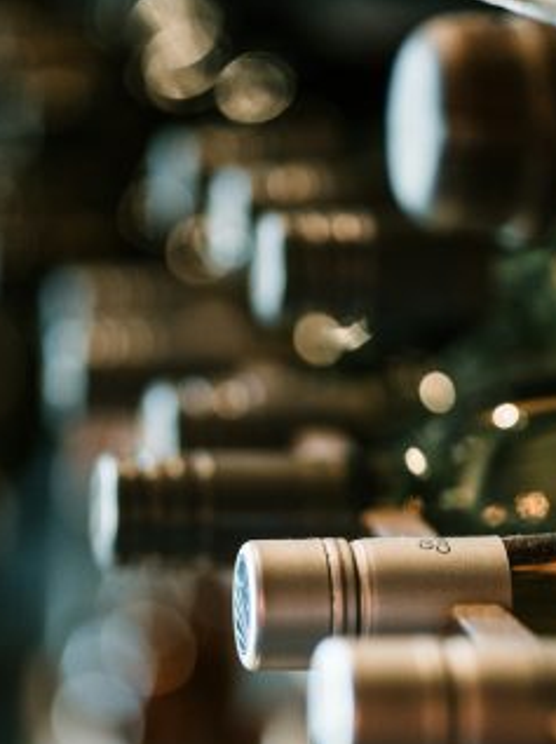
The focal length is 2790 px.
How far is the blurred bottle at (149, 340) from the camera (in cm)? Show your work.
Endpoints: (41, 377), (267, 338)
Real span: about 9.0 cm
Span in pixels = sqrt((267 - 41)^2 + (377 - 338)^2) = 229 px
Depth = focal length * real span / span in pixels = 2790 * 9.0 / 229 = 109.7 cm
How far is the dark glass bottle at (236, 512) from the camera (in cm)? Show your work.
Endpoints: (88, 509), (357, 500)
Real span: about 7.0 cm
Span in pixels = sqrt((357 - 88)^2 + (509 - 500)^2) = 269 px
Depth = focal length * real span / span in pixels = 2790 * 7.0 / 269 = 72.6 cm
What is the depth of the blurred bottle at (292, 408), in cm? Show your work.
Endpoints: (139, 417), (417, 394)
Real span: about 8.5 cm
Span in pixels = sqrt((417 - 139)^2 + (417 - 394)^2) = 279 px
Depth = focal length * real span / span in pixels = 2790 * 8.5 / 279 = 85.0 cm
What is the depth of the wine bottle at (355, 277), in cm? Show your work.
Endpoints: (248, 286), (490, 286)
Real span: about 7.7 cm
Span in pixels = 490 - 248 = 242 px
Depth = focal length * real span / span in pixels = 2790 * 7.7 / 242 = 88.8 cm
